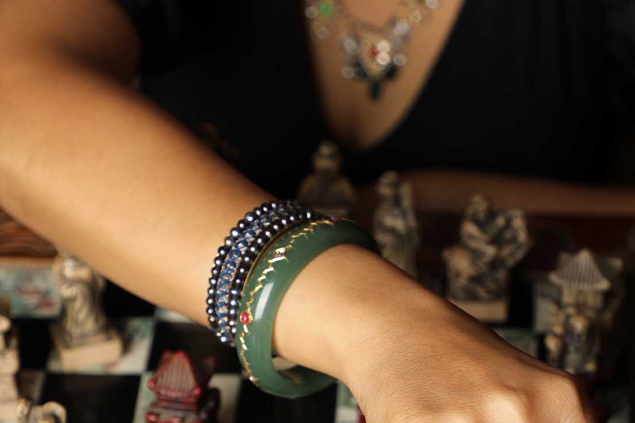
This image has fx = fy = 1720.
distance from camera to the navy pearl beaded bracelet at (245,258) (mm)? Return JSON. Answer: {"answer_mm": 668}
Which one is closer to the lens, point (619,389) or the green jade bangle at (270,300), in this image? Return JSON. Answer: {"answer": "green jade bangle at (270,300)"}
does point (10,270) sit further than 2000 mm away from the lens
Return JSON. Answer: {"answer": false}
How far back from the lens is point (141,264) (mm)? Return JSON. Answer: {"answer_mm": 703}
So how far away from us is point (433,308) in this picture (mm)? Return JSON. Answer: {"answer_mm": 628}
